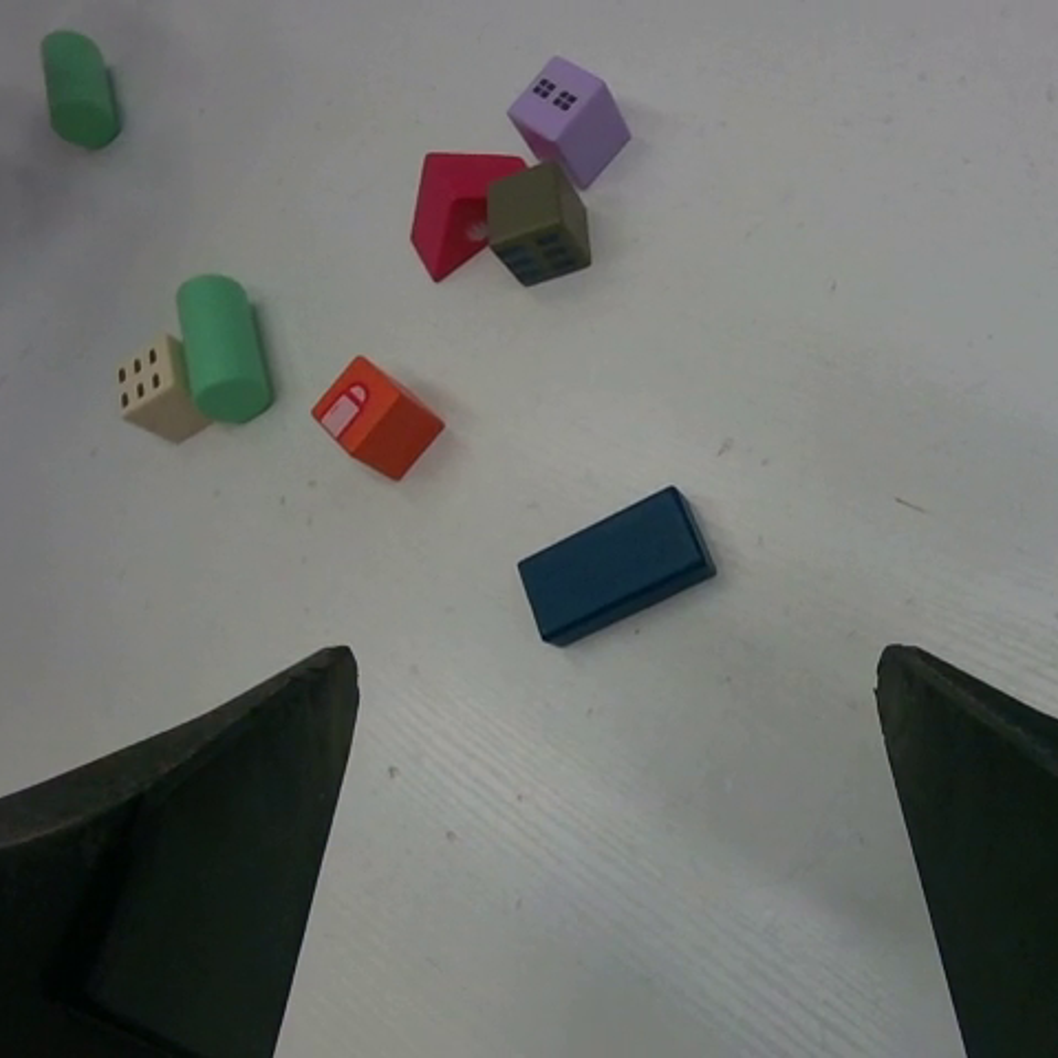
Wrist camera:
A guess about which side of the purple cube at (565, 115) the orange cube at (384, 428) is on turned out incorrect. Which side was guessed, right or left?
right

Plotting raw top-origin pixel (x, y) centers on a standard y-up chart, which point sits nearer the chart's bottom, the orange cube at (384, 428) or the purple cube at (565, 115)?
the purple cube

In a horizontally flipped copy of this image, which side of the purple cube at (565, 115) would the orange cube at (384, 428) be on, left or right?
right

A person stands opposite the camera, facing it. Is 'reach right from the blue block at (644, 552)' the right advice for getting the tan cube at (155, 397)?
yes

Loading items starting from the right side of the image, is the blue block at (644, 552) loaded before or after the tan cube at (155, 397)?
before

